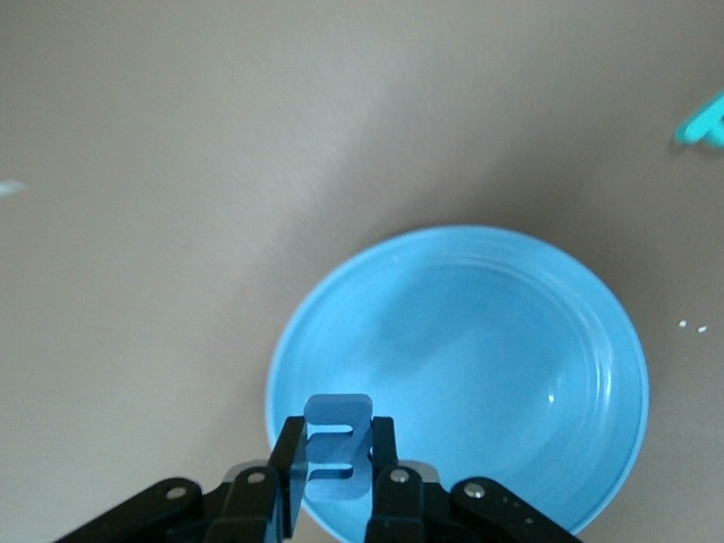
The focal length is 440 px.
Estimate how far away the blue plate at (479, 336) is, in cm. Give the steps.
Actual size ≈ 18.6 cm
Edges: (298, 309), (646, 412)
Size in pixels = √((646 − 298)² + (412 − 309)²) = 363 px
Distance from the camera = focal length × actual size ÷ size in pixels = 440 × 18.6 ÷ 363 = 22.5 cm
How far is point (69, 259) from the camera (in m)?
0.241
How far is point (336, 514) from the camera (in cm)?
24.6
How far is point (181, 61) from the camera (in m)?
0.217
